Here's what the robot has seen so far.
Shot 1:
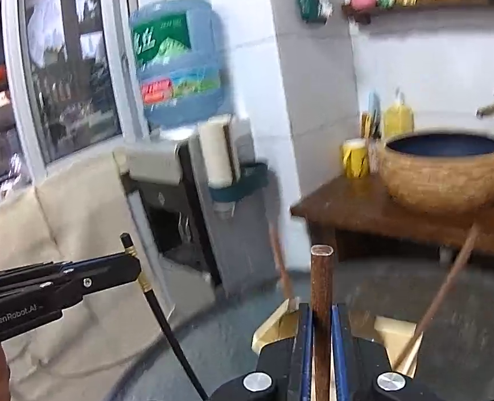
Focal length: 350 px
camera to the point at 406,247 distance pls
108.6 cm
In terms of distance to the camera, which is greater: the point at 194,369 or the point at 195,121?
The point at 195,121
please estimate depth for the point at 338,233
97.5 cm
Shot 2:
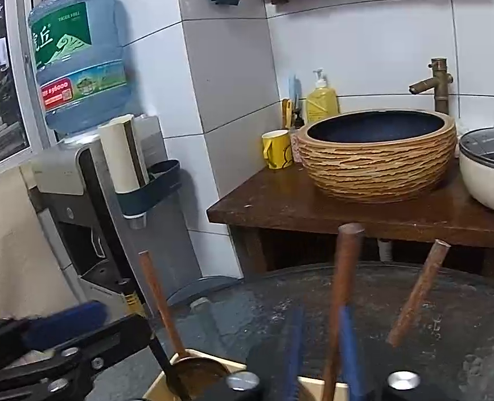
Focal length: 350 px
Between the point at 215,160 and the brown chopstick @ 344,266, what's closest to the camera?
The brown chopstick @ 344,266
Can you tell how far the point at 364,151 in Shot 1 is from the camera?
111.4 cm
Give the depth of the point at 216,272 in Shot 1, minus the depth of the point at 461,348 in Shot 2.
74.3 cm
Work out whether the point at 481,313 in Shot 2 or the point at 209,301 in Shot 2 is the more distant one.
The point at 209,301 in Shot 2
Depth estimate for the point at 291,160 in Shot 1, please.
102.9 cm
